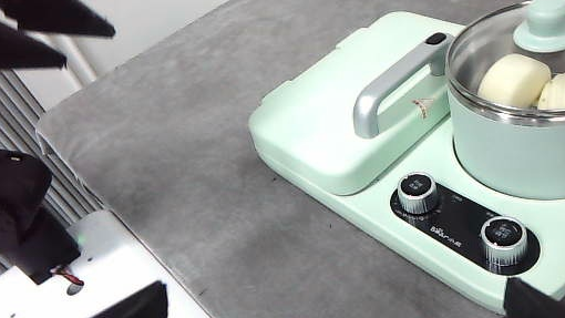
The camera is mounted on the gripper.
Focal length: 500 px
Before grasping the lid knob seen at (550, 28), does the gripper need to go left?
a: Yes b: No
b
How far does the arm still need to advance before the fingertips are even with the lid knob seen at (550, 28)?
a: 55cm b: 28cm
b
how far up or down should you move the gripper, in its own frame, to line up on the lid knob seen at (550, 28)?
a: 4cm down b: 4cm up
b
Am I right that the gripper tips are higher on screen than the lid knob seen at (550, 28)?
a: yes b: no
b
